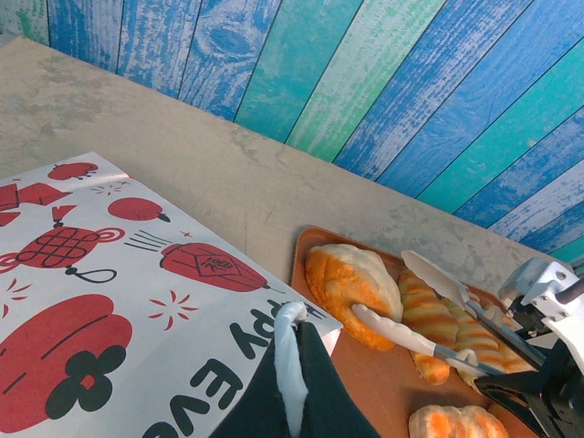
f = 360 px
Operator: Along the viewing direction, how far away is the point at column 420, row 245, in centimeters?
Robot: It's 59.9cm away.
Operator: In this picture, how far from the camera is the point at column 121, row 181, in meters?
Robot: 0.316m or so.
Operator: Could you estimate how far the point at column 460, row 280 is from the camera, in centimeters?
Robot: I'd estimate 59.1cm.
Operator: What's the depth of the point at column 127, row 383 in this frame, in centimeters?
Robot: 15.8cm, roughly.
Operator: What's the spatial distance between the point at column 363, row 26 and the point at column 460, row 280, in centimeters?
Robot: Estimated: 42.1cm.
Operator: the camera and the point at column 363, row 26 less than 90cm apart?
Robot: Yes
